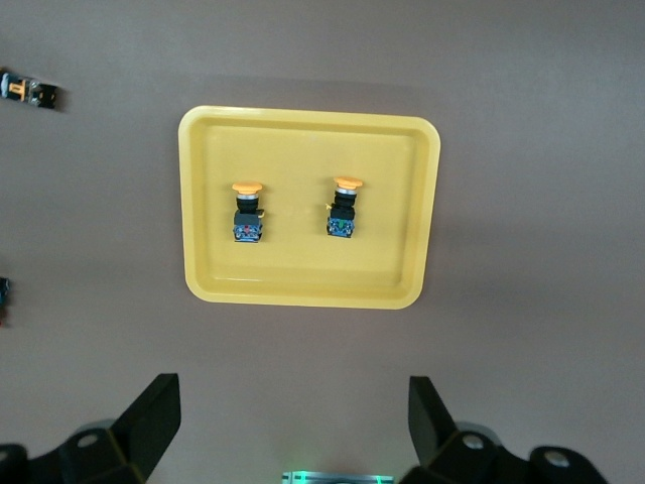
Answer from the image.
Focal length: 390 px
The lateral offset of the tray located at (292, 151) from the gripper fingertips is 2.9 centimeters to the left.
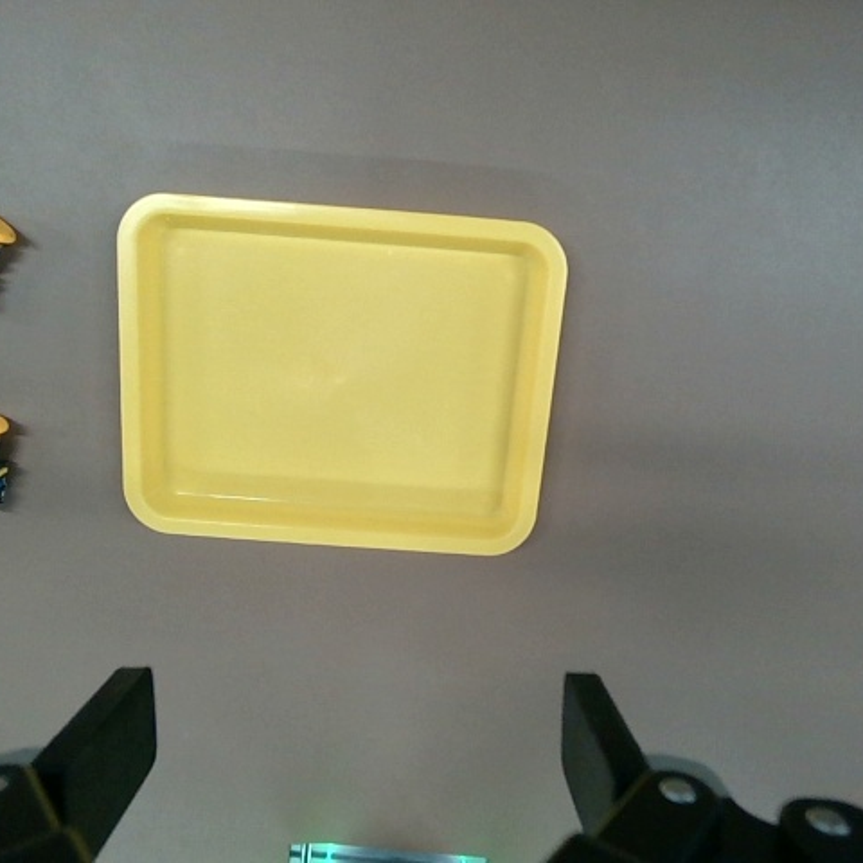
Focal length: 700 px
The lateral offset of the tray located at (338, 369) from the gripper fingertips is 4.5 centimeters to the left.
